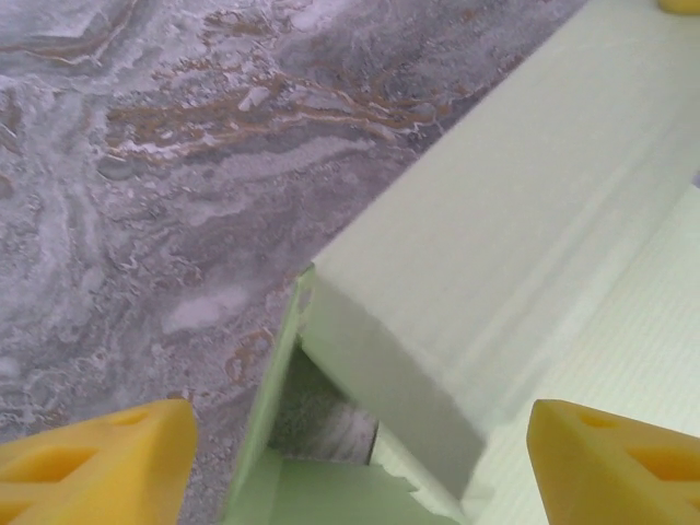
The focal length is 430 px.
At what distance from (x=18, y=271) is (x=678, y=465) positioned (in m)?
0.204

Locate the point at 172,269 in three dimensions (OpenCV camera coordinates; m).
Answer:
(-0.072, 0.003, 0.167)

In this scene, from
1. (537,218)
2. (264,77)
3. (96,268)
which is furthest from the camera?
(264,77)

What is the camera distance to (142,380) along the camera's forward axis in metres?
0.155

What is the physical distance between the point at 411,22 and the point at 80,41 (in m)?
0.157

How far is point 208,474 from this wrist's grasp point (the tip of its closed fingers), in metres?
0.086

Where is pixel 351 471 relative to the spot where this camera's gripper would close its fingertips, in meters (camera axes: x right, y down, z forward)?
(-0.003, 0.040, 0.061)

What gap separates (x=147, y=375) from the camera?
155mm

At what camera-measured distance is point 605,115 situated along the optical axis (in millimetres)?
76

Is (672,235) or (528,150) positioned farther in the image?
(672,235)

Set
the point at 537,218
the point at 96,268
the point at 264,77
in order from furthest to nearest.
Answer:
the point at 264,77 → the point at 96,268 → the point at 537,218

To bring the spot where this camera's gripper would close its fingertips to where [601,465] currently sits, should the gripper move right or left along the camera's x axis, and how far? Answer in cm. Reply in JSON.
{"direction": "right", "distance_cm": 3.7}

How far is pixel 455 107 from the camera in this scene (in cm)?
20.7

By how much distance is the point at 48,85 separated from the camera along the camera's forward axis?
0.183 metres

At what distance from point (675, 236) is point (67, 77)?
28.6 centimetres

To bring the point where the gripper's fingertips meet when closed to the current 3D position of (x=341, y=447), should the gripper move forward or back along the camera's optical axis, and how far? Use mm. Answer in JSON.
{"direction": "forward", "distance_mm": 64}

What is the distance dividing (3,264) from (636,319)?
25.8 centimetres

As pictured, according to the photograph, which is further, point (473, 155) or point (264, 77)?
point (264, 77)

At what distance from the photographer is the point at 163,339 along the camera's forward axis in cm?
16.0

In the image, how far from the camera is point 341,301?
67mm

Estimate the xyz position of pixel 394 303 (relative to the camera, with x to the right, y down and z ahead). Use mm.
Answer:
(6, 6, 65)

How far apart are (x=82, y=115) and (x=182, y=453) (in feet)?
0.525

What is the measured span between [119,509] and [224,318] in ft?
0.328

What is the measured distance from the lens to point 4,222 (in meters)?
0.164

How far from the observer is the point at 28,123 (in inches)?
6.97

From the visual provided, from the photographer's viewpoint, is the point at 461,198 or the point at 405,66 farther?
the point at 405,66

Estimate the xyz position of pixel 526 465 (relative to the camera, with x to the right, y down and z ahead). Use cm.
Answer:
(6.5, 7.7, 16.2)
